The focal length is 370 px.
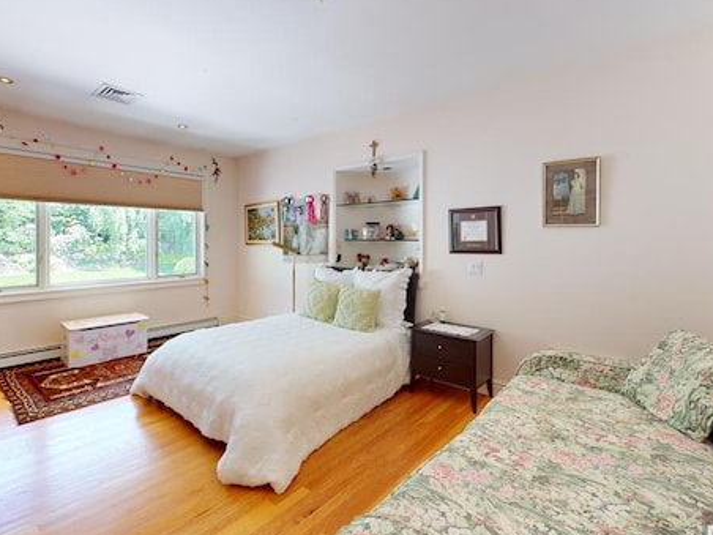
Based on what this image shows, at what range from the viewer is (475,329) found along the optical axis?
128 inches

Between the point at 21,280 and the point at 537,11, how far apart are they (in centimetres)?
471

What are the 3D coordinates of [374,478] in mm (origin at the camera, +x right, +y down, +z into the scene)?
(77, 1153, 2045)

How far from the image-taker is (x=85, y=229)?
12.1 feet

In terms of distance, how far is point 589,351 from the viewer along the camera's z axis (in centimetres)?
292

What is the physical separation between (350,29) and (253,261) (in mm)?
3431

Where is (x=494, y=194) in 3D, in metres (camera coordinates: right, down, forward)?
(1.06, -0.58, 3.21)

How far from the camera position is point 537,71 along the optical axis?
118 inches

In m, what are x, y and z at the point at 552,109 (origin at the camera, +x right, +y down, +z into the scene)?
(1.38, -1.15, 2.99)

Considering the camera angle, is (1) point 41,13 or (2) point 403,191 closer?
(1) point 41,13

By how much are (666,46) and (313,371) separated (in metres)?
2.97

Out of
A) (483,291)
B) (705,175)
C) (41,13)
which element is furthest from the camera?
(483,291)

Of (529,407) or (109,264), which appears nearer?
(529,407)

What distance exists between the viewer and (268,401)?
202cm

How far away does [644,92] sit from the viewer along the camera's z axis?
2717mm

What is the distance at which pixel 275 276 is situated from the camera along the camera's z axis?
478 centimetres

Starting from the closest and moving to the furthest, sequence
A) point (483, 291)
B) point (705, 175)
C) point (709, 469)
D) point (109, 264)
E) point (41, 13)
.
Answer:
point (709, 469)
point (41, 13)
point (705, 175)
point (483, 291)
point (109, 264)

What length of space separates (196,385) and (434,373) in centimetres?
184

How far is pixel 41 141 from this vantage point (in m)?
3.23

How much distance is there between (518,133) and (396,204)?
50.6 inches

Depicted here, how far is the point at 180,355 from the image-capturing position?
249 cm

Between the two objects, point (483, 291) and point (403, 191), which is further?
point (403, 191)

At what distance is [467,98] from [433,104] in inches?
11.7
